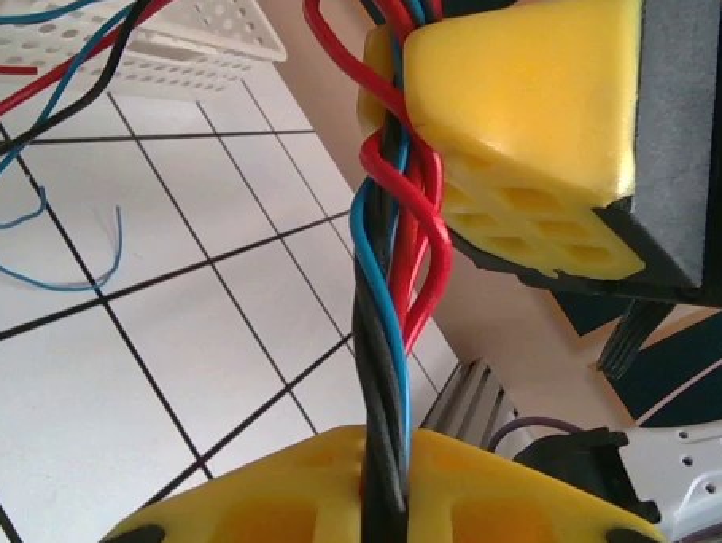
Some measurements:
> How far from point [46, 454] is point [396, 125] in cm? Format: JSON
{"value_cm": 24.7}
> How far from point [613, 164] is point [547, 139] in cm? Format: JSON
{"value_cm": 1.0}
> How far from point [379, 222] is point [253, 175] in cm? Format: JSON
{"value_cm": 46.6}
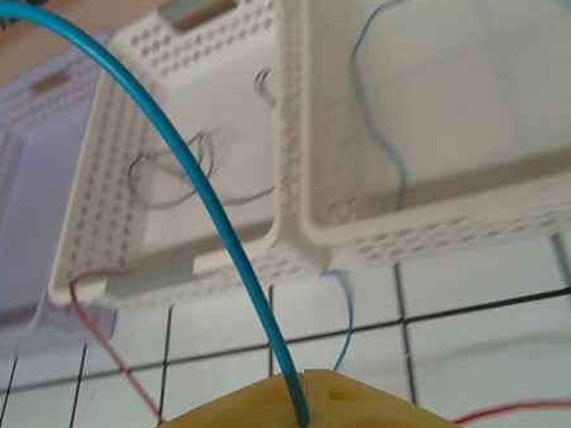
> How far from point [156, 160] is point [307, 281] in cm? Format: JSON
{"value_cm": 23.4}
> How far from point [457, 203] is point [225, 412] in cm? Format: JSON
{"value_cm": 20.6}
> How far from point [4, 385] is point [184, 303] in cm? Format: JSON
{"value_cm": 22.9}
